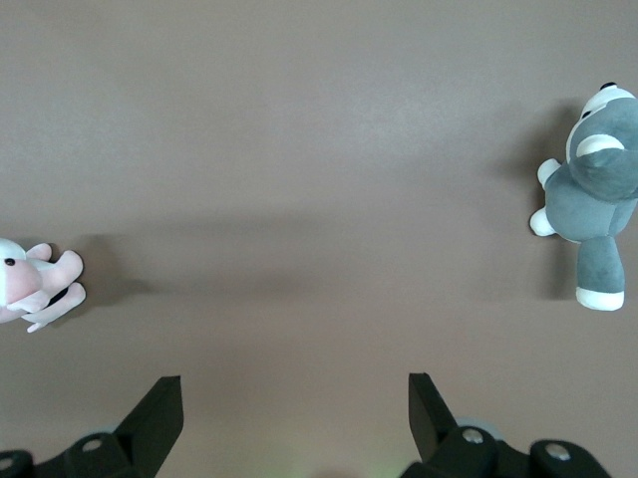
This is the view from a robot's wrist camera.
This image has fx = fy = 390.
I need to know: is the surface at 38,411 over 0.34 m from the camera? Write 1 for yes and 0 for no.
1
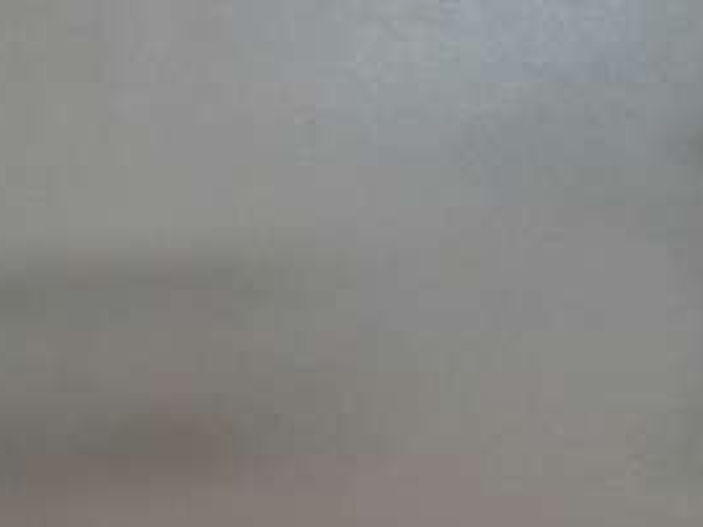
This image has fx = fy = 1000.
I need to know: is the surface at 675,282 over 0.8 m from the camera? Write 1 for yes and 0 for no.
0
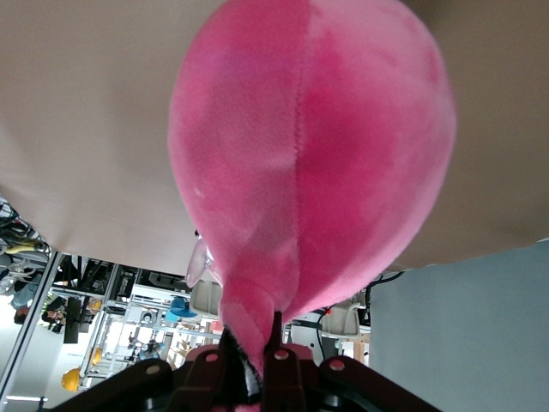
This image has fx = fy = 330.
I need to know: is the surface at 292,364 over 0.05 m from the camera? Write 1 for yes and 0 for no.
1
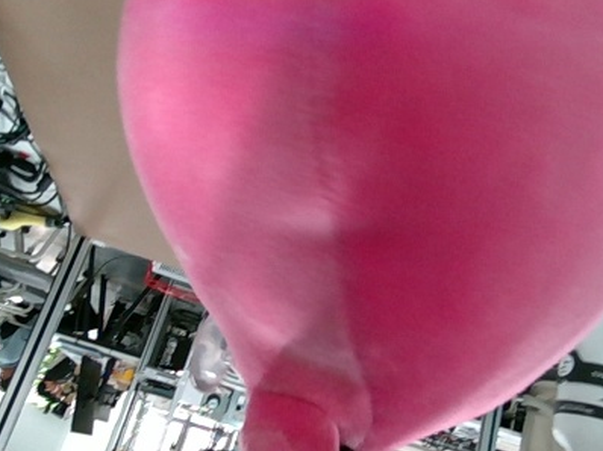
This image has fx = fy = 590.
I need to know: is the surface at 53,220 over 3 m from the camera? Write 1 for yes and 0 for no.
0
